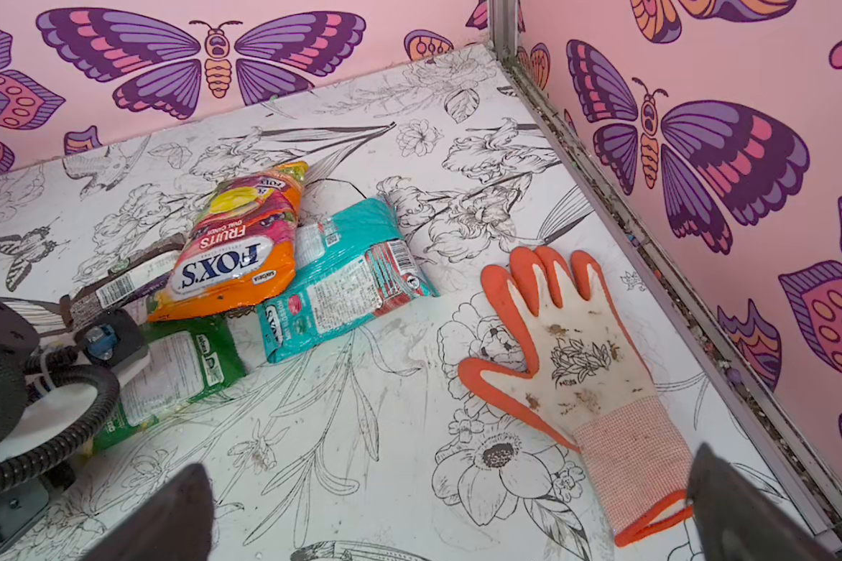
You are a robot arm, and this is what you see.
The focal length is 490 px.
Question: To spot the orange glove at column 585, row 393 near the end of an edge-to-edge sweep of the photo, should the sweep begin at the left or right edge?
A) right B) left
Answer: B

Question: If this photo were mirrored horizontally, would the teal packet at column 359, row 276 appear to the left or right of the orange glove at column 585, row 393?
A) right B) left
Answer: A

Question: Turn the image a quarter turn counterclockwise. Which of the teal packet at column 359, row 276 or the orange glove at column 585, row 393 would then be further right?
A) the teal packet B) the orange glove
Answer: B

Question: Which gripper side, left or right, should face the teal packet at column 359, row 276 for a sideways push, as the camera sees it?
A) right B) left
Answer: B

